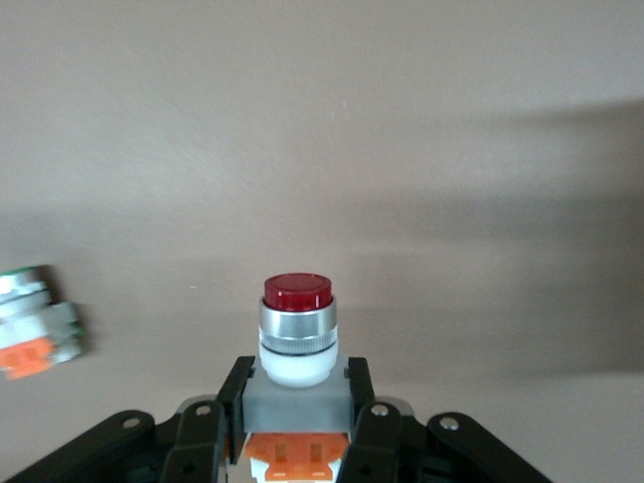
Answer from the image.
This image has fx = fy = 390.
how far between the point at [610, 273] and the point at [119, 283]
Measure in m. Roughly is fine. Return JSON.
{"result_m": 0.32}
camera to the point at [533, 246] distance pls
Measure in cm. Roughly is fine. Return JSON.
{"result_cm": 25}
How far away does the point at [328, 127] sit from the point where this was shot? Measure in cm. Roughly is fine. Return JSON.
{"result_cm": 24}
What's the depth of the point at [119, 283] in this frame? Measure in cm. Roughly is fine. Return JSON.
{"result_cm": 25}
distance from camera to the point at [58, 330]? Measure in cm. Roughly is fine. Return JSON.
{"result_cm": 24}
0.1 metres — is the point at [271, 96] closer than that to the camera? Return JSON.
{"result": false}
